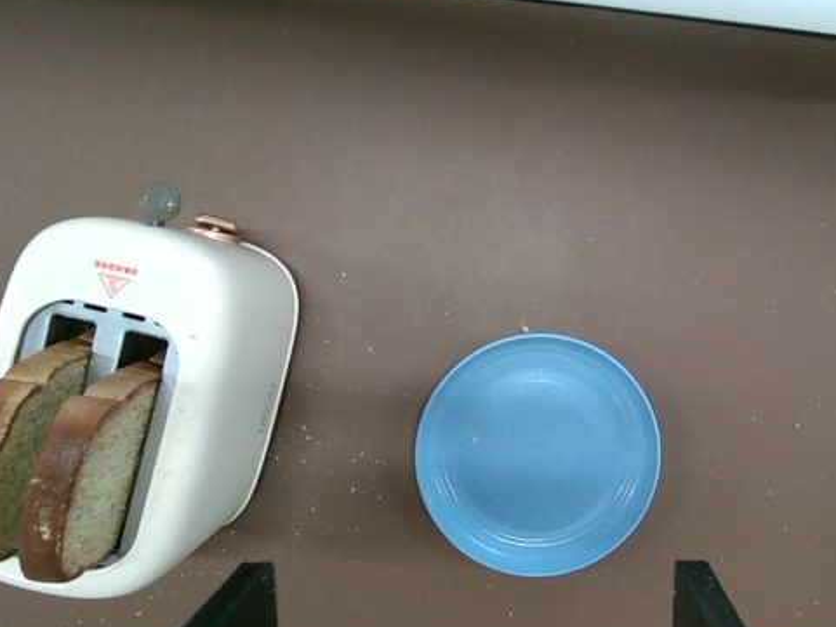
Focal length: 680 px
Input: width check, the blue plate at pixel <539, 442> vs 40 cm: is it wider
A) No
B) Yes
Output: A) No
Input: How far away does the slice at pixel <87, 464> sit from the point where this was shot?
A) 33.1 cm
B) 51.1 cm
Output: A) 33.1 cm
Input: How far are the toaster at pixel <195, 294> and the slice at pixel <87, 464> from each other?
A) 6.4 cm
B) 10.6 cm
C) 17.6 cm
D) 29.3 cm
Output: B) 10.6 cm
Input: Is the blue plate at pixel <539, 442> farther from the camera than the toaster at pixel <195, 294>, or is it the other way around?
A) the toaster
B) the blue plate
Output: B) the blue plate
